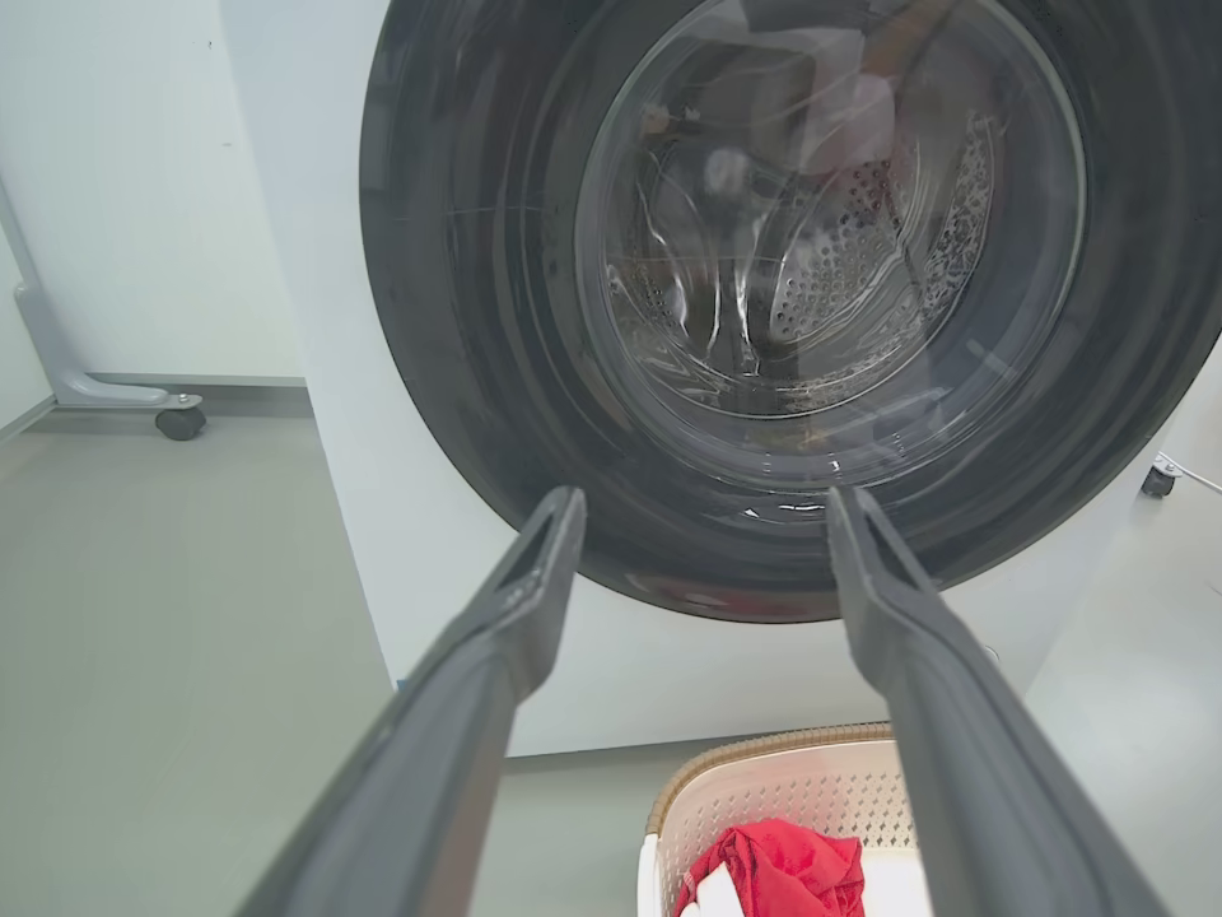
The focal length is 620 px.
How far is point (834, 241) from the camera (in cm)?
39.3
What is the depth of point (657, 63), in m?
0.29
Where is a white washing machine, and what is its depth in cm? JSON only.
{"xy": [736, 252], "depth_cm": 38.6}
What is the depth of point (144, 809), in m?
0.50
